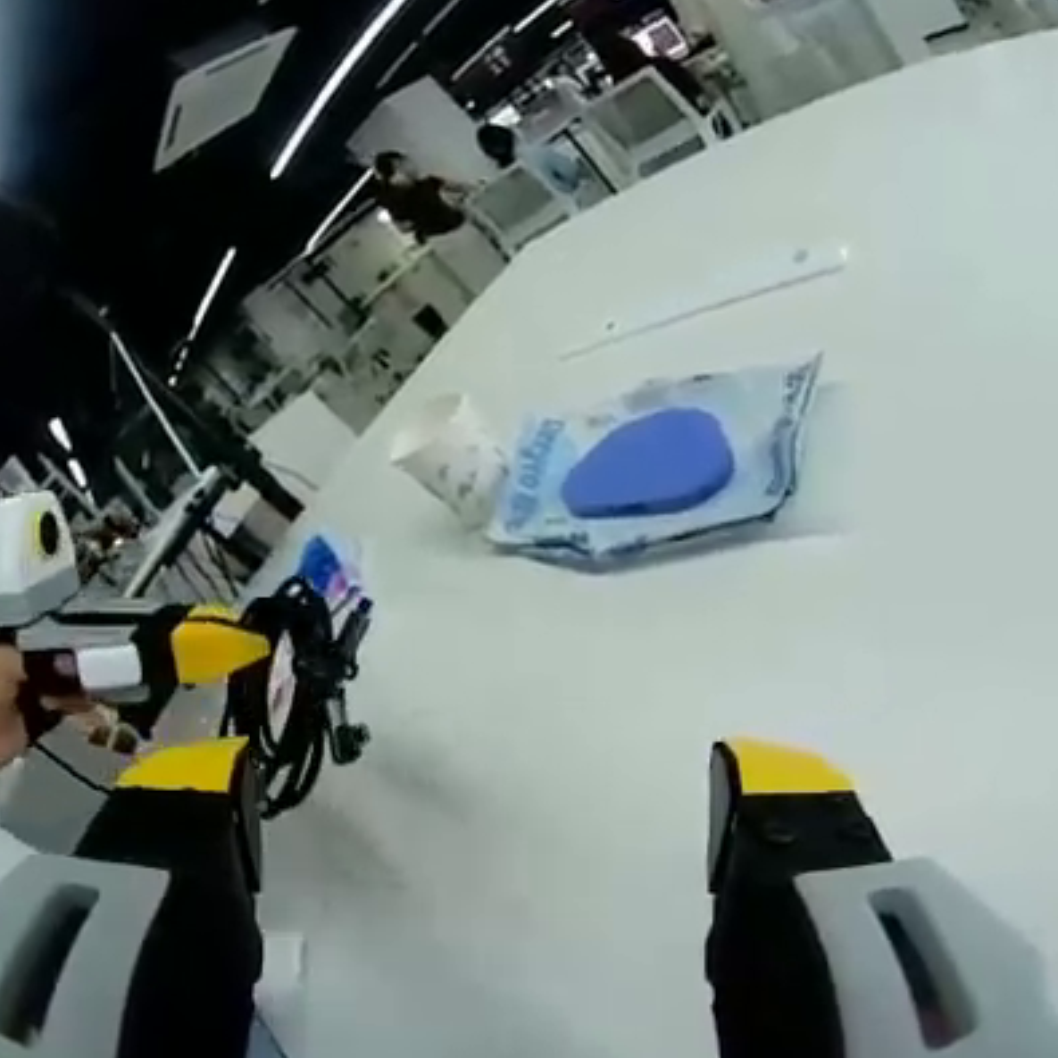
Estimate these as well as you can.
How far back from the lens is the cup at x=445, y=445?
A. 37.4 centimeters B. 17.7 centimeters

A. 37.4 centimeters

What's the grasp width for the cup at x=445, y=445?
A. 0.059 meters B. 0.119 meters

A. 0.059 meters

